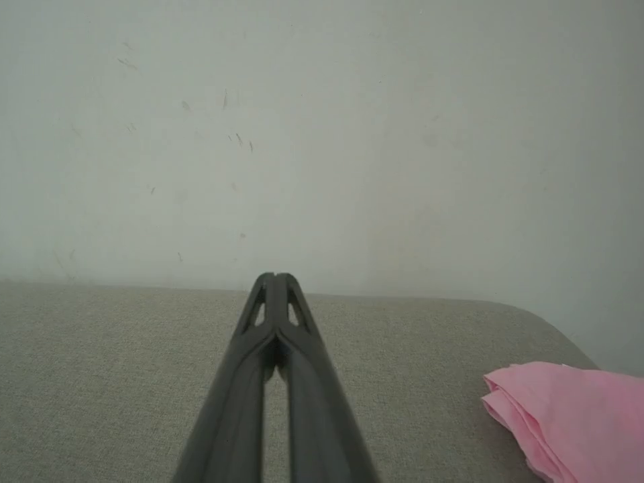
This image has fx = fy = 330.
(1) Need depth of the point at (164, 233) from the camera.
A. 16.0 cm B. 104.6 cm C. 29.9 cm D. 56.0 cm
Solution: D. 56.0 cm
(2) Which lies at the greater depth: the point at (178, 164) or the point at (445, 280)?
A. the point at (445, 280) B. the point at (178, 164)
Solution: A. the point at (445, 280)
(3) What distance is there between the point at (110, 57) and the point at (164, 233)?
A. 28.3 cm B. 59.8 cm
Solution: A. 28.3 cm
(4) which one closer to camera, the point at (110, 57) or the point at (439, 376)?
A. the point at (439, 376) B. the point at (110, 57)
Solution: A. the point at (439, 376)
